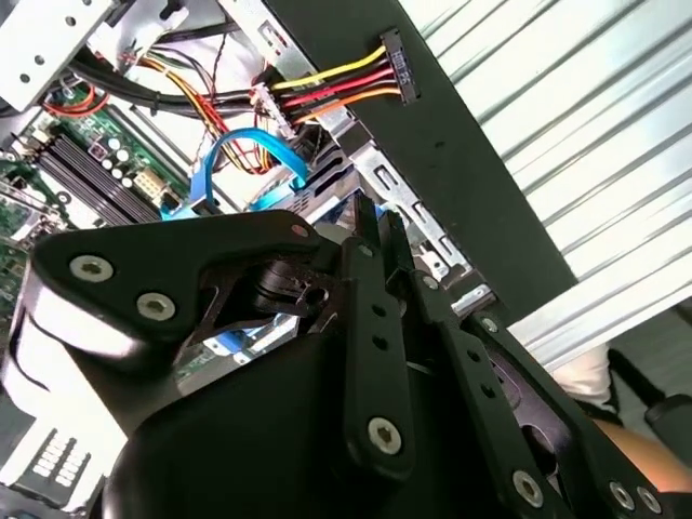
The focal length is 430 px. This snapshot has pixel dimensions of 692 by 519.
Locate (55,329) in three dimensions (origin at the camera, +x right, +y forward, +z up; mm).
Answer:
(-45, 66, -11)

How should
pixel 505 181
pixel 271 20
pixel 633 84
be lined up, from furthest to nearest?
pixel 633 84 → pixel 505 181 → pixel 271 20

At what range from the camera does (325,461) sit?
2.54 inches

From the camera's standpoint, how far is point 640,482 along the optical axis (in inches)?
3.39

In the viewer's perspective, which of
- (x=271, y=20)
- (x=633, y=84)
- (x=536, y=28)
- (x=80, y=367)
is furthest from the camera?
(x=633, y=84)

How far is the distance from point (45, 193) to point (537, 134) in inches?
15.87

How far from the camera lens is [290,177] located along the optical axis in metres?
0.267

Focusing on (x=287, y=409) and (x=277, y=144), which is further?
(x=277, y=144)

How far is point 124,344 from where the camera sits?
0.065m

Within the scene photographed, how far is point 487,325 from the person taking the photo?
12.0 cm

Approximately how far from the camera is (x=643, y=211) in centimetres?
39.0

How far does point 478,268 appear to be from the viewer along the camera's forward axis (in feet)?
0.669

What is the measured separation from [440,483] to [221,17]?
32.1 centimetres

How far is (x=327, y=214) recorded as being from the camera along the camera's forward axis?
21.5 cm

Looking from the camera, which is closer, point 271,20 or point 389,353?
point 389,353

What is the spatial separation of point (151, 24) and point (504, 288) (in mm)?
246

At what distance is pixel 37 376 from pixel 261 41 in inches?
5.19

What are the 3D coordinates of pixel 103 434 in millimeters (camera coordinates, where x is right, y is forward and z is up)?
(-37, 65, -27)

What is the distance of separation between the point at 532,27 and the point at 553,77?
42mm

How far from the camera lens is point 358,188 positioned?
0.693ft

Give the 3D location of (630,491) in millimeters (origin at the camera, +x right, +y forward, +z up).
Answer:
(56, 83, -46)

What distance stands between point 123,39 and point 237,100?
7.2 centimetres

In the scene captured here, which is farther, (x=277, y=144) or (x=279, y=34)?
(x=277, y=144)
